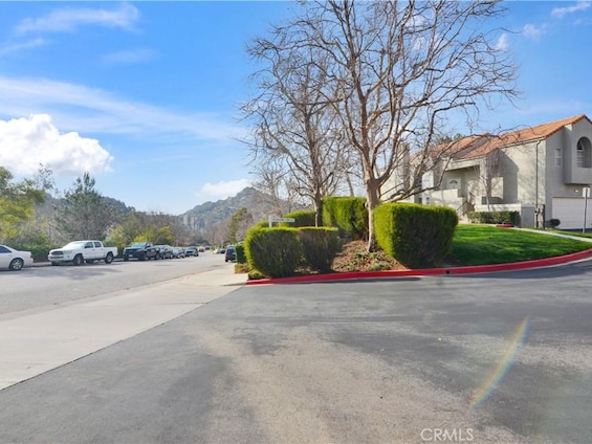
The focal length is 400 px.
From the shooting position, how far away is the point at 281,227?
14.0 metres

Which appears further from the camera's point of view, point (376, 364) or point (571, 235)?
point (571, 235)

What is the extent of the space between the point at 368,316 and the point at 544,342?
280 cm

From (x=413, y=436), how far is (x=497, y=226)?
2504 cm

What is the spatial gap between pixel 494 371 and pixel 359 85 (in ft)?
42.1

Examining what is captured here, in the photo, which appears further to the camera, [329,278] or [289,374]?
[329,278]

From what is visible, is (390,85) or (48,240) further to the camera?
(48,240)

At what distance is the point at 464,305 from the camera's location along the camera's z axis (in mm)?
8225

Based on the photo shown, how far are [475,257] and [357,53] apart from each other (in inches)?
348

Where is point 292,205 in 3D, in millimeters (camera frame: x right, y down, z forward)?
(-359, -1738, 42643)

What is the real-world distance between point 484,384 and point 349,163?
21.8m

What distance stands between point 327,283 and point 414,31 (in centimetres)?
980

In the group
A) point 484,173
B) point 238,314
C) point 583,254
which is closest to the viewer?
point 238,314

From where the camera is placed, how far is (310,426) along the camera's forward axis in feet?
11.4

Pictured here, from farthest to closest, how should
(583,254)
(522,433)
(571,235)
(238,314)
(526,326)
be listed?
(571,235) > (583,254) > (238,314) > (526,326) > (522,433)

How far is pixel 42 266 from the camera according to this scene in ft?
86.8

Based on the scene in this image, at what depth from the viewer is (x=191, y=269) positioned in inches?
907

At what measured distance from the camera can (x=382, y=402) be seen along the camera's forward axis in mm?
3893

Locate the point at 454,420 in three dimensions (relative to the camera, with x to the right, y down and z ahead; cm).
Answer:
(138, 174, 352)

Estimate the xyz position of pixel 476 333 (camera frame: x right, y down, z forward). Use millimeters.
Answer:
(2751, 1708, 6177)

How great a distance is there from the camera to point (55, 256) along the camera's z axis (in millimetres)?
26643

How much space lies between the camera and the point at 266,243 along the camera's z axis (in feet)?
44.9

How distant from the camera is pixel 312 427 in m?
3.45
